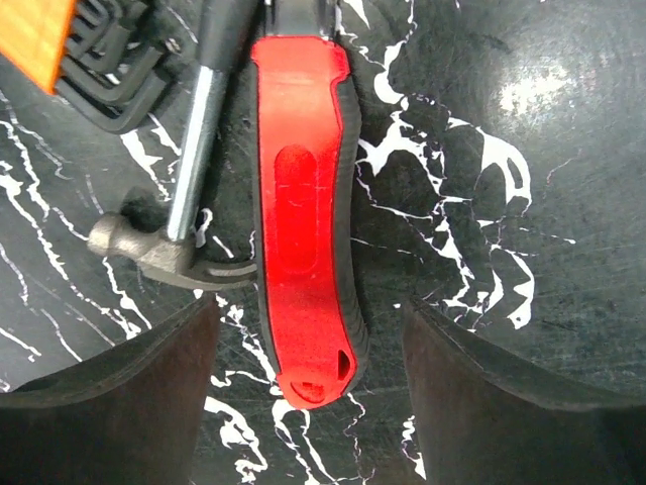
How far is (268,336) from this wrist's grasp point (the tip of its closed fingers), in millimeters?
29

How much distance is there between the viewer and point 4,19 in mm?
131

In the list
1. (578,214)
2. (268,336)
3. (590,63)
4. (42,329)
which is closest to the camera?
(590,63)

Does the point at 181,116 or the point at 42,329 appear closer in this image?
the point at 181,116

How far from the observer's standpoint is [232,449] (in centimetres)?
24.9

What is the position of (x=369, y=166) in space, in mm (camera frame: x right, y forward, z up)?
(16, 147, 25)

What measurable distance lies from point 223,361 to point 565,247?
0.15 m

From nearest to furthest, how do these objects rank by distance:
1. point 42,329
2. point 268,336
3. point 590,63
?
point 590,63 → point 268,336 → point 42,329

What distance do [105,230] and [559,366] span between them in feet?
0.61

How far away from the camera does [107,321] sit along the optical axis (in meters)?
0.21

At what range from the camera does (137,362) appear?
3.40 inches

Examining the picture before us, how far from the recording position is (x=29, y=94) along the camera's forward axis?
154 millimetres

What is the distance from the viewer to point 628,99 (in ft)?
0.41

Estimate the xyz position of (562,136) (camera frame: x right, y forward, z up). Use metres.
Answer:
(0.072, 0.132, 0.032)

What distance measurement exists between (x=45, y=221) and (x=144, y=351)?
0.13 m

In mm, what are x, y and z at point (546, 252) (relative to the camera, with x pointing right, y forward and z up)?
(77, 152, -3)

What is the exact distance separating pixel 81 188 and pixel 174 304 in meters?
0.06

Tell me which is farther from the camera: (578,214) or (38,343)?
(38,343)

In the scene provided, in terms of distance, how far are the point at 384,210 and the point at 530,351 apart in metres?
0.09

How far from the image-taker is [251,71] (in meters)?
0.14

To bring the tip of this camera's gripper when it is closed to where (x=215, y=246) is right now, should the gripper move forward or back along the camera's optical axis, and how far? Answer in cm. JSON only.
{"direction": "forward", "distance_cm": 2.6}

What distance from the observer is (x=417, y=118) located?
13.6cm

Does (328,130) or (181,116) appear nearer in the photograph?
(328,130)

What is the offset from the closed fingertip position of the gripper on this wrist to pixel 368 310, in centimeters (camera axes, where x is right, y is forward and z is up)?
(2.4, 3.0, -0.7)

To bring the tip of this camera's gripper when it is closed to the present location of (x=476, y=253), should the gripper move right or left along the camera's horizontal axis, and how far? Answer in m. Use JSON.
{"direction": "right", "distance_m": 0.060}

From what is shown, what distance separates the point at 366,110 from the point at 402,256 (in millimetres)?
55

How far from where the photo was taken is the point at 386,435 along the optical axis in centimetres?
21.9
